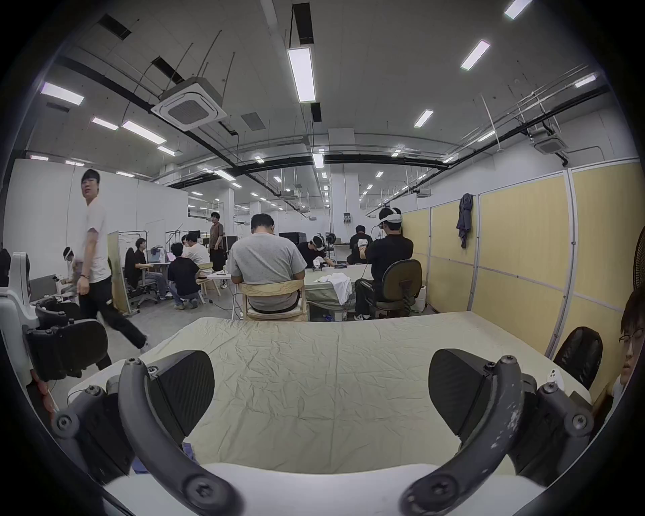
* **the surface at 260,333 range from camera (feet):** 3.6
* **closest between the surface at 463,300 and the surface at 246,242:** surface at 246,242
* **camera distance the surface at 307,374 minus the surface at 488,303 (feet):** -1.8
